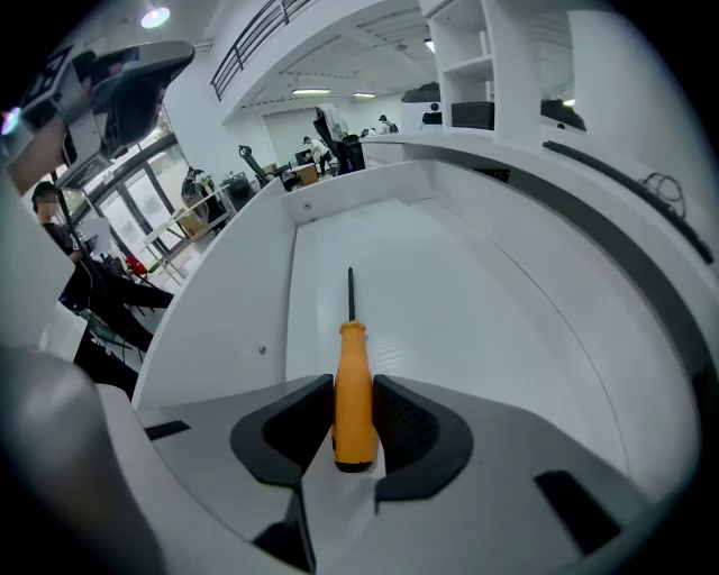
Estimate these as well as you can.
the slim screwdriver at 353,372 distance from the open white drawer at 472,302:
120 mm
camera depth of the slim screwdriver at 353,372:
103 mm
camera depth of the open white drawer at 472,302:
136 mm
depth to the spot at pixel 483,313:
126 mm
